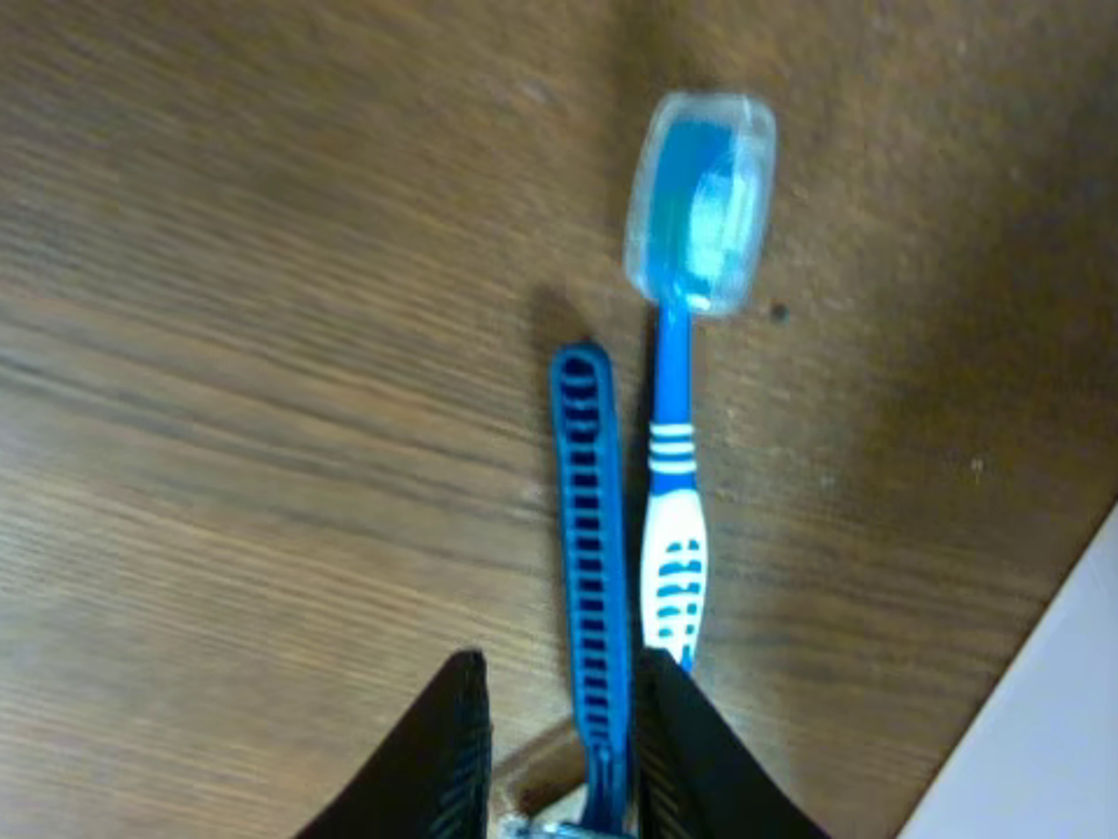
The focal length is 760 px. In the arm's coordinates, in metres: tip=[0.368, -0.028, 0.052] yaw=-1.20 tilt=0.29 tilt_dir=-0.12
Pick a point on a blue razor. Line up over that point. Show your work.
Blue razor: at (583, 525)
Going straight down, the gripper lands at: (522, 525)
Error right in the image ≈ 0.012 m
Error up in the image ≈ 0.001 m
Image right, in the arm's axes = (cos(yaw), sin(yaw)) = (cos(-1.20), sin(-1.20)) = (0.362, -0.932)
Image up, in the arm's axes = (-sin(yaw), cos(yaw)) = (0.932, 0.362)
Move = error right · image right + error up · image up = 0.012 · (0.362, -0.932) + 0.001 · (0.932, 0.362) = (0.005, -0.011) m
New position = tip + move = (0.368, -0.028) + (0.005, -0.011) = (0.373, -0.039) m
Length of the move = √(0.005² + (-0.011)²) = 0.012 m
Already lined up (within 0.02 m)? 0.012 < 0.02, so yes
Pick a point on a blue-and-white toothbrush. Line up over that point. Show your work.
Blue-and-white toothbrush: at (671, 504)
Going straight down, the gripper lands at: (522, 525)
Error right in the image ≈ 0.030 m
Error up in the image ≈ 0.005 m
Image right, in the arm's axes = (cos(yaw), sin(yaw)) = (cos(-1.20), sin(-1.20)) = (0.362, -0.932)
Image up, in the arm's axes = (-sin(yaw), cos(yaw)) = (0.932, 0.362)
Move = error right · image right + error up · image up = 0.030 · (0.362, -0.932) + 0.005 · (0.932, 0.362) = (0.016, -0.026) m
New position = tip + move = (0.368, -0.028) + (0.016, -0.026) = (0.384, -0.054) m
Length of the move = √(0.016² + (-0.026)²) = 0.031 m
Already lined up (within 0.02 m)? 0.031 ≥ 0.02, so no
